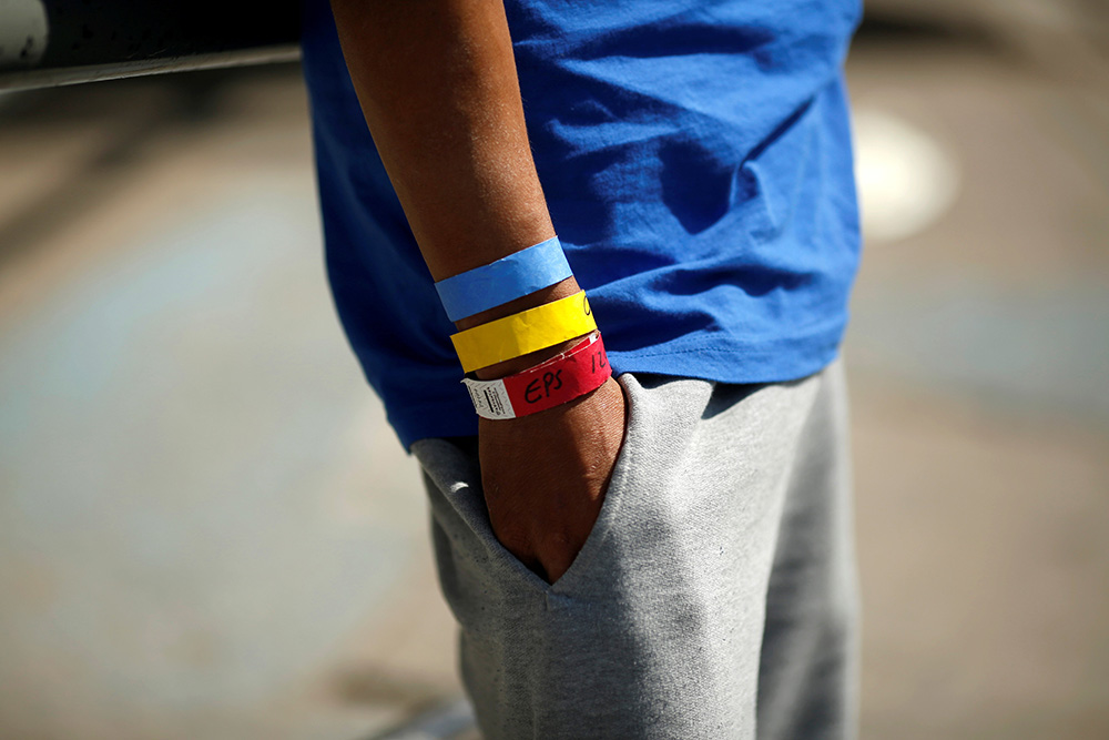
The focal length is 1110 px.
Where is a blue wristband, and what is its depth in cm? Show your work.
Position in the image: (504, 280)
Opposite edges: (443, 303), (565, 256)
Size in the image = √((565 - 443)² + (303 - 256)²) = 131 px
Physical size ≈ 5.7 cm
Depth = focal length × physical size / size in the image = 1110 × 5.7 / 131 = 48.3 cm
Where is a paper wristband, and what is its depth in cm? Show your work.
Position in the image: (543, 383)
Opposite edges: (474, 408), (608, 360)
Size in the image = √((608 - 474)² + (408 - 360)²) = 142 px
Physical size ≈ 6.3 cm
Depth = focal length × physical size / size in the image = 1110 × 6.3 / 142 = 49.2 cm
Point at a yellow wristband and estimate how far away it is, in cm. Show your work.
Position in the image: (524, 332)
Opposite edges: (458, 354), (590, 311)
Size in the image = √((590 - 458)² + (354 - 311)²) = 139 px
Physical size ≈ 6.2 cm
Depth = focal length × physical size / size in the image = 1110 × 6.2 / 139 = 49.5 cm
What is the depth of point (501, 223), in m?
0.480
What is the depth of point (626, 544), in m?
0.491
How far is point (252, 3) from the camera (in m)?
0.575
